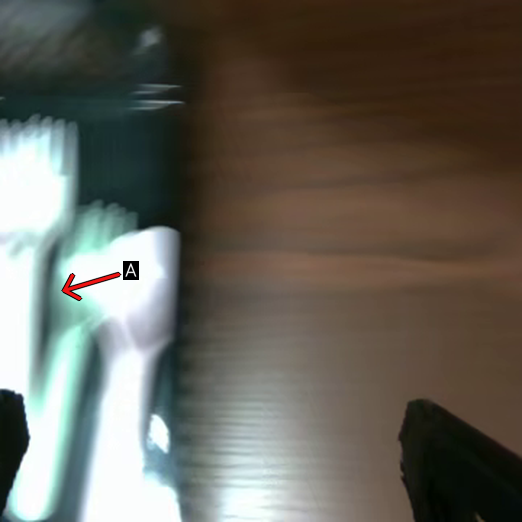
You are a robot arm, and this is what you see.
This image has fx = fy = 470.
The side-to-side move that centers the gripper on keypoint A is 6.8 cm left.
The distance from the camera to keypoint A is 21.8 cm.
